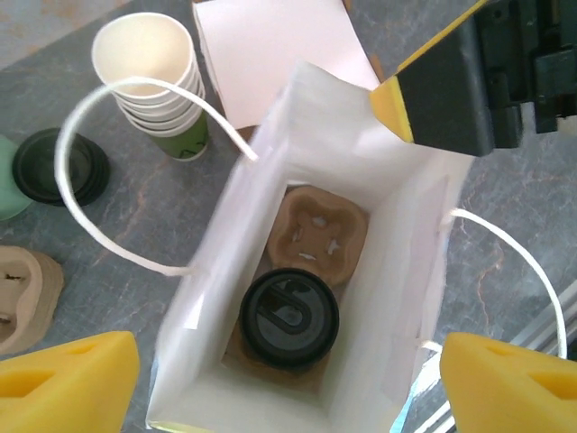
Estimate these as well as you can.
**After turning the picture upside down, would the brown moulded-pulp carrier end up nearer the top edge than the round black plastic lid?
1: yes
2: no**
2

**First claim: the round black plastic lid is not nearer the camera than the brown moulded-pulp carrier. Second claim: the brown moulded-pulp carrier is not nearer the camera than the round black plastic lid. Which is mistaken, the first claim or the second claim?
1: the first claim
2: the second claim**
1

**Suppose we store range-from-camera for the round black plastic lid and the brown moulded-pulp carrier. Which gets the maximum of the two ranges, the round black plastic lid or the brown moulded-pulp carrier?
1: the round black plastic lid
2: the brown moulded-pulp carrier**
2

